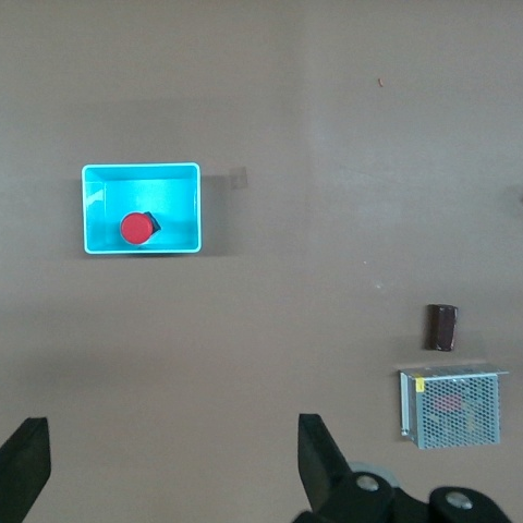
To reach the red button, the hand has to go left.
The fingertips would come level with the red button after a forward move of 13.8 in.
To point right at the red button, the image-frame shift for the gripper is up.
